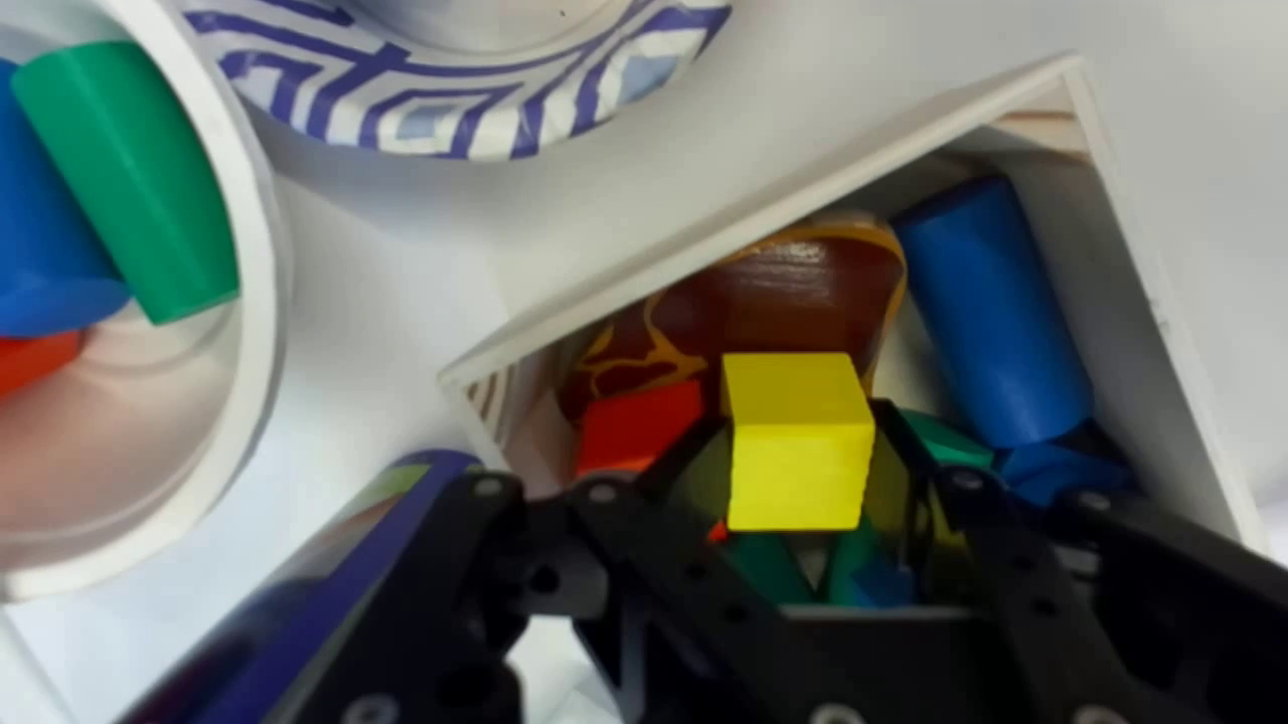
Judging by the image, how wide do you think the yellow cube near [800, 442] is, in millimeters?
That'd be about 29 millimeters.
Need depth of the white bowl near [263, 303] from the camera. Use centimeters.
Close to 14.7 centimeters.
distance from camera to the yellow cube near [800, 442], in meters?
Approximately 0.151 meters.
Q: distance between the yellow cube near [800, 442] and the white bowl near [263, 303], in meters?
About 0.111 meters apart.
